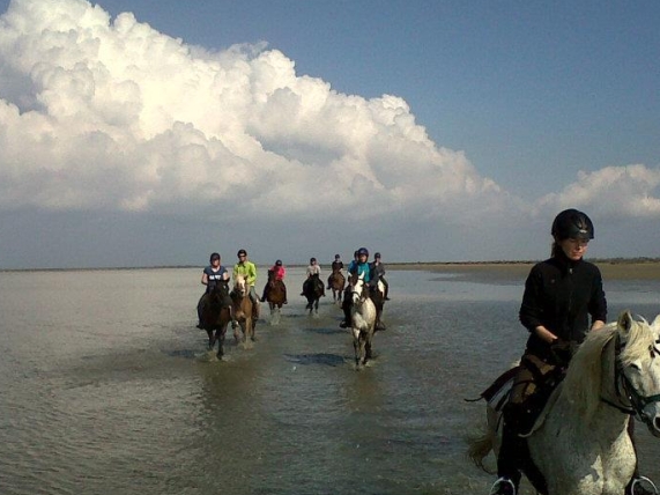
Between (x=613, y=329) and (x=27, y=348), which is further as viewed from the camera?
(x=27, y=348)

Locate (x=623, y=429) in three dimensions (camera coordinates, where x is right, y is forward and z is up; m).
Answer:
(1.96, 4.19, -1.22)

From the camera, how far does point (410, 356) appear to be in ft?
49.4

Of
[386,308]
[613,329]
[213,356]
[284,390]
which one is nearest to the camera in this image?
[613,329]

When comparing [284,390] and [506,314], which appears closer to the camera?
[284,390]

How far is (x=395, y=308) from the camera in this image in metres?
29.2

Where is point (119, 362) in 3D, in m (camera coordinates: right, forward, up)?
(-5.09, 14.86, -2.79)

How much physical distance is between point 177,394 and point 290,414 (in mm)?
2674

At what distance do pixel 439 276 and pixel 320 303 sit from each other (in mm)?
40120

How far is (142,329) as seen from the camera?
22.1 metres

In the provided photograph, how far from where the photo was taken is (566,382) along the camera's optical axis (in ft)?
14.5

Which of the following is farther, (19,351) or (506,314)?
(506,314)

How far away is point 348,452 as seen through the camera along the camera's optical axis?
7778 millimetres

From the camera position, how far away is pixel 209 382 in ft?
40.8

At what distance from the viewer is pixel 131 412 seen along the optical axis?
9984 mm

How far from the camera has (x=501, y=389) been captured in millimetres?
5555

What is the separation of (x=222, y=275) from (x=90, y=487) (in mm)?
8782

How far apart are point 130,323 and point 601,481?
2221 centimetres

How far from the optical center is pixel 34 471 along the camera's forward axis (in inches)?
282

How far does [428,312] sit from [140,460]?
1995cm

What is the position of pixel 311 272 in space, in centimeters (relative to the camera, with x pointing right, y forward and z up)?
(-83, 2732, -112)

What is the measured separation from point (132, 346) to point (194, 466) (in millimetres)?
11105

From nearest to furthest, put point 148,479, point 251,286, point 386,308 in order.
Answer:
point 148,479
point 251,286
point 386,308
